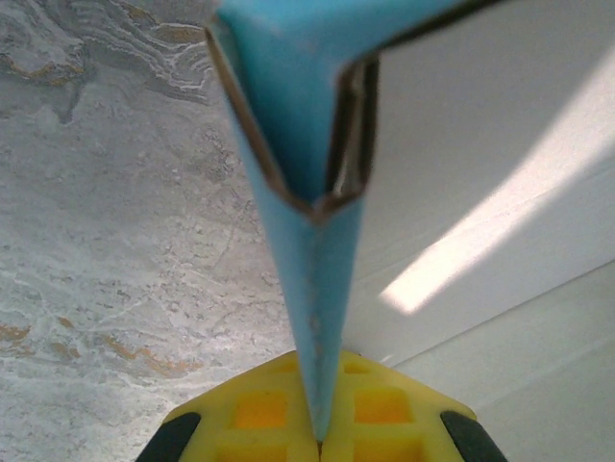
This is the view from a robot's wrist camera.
Input: The spot at (254,443) is how far from the camera?
a: 7 inches b: 2 inches c: 4 inches d: 1 inch
Output: b
Input: Which one is deeper in the image, the spot at (32,229) or the spot at (539,176)?
a: the spot at (539,176) b: the spot at (32,229)
Output: a
Input: Verify: the spot at (592,88) has smaller depth from the camera than the spot at (66,13).
a: Yes b: No
Output: b
Input: Estimate the camera's range to the spot at (224,262).
a: 1 inch b: 11 inches c: 2 inches d: 5 inches
Output: d
Input: In this picture, how far from the camera is the spot at (258,309)?
a: 3 inches b: 5 inches c: 12 inches d: 8 inches
Output: b
Input: Please estimate how far the spot at (66,13) lies from the spot at (539,176).
a: 4 inches b: 11 inches c: 7 inches d: 17 inches
Output: c
